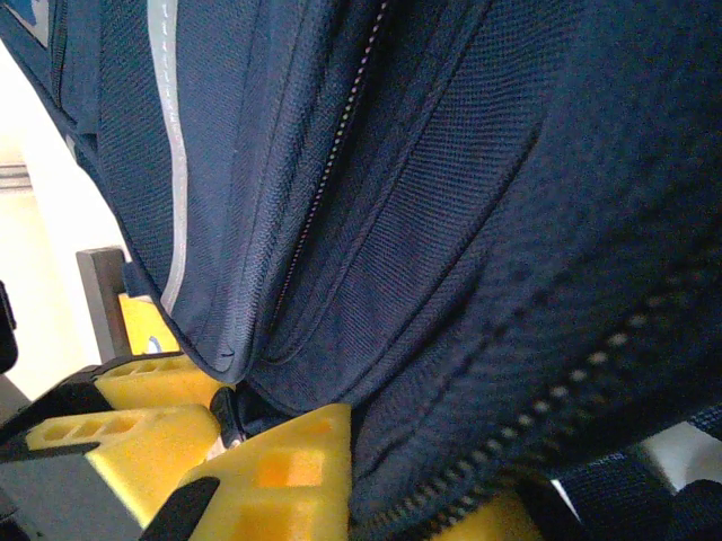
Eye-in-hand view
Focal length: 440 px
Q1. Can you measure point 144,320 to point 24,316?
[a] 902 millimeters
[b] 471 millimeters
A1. [b] 471 millimeters

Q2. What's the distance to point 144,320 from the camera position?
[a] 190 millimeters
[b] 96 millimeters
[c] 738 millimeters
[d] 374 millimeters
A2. [d] 374 millimeters

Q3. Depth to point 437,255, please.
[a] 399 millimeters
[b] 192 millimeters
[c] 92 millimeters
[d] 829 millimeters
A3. [c] 92 millimeters

